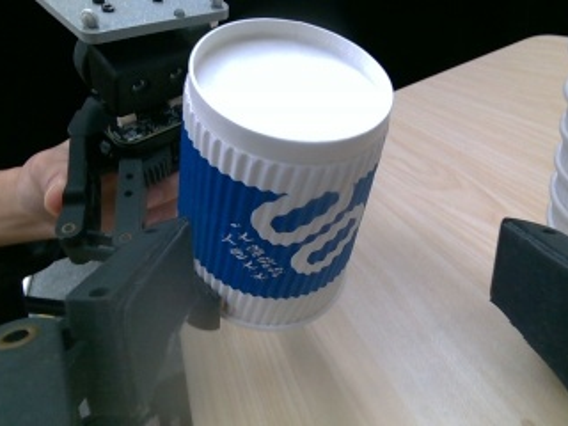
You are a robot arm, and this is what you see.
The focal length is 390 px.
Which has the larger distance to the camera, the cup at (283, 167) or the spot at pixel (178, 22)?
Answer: spot at pixel (178, 22)
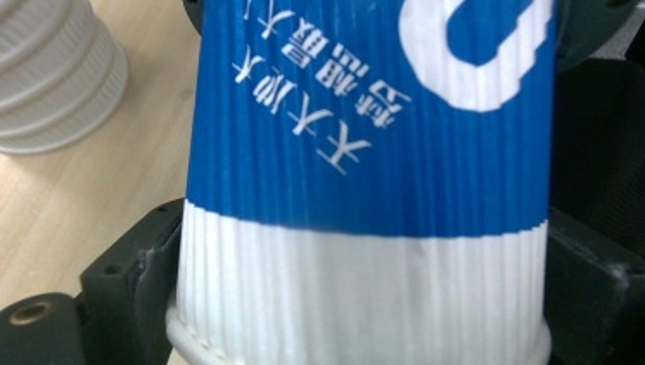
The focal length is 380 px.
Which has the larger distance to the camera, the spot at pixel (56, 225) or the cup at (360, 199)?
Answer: spot at pixel (56, 225)
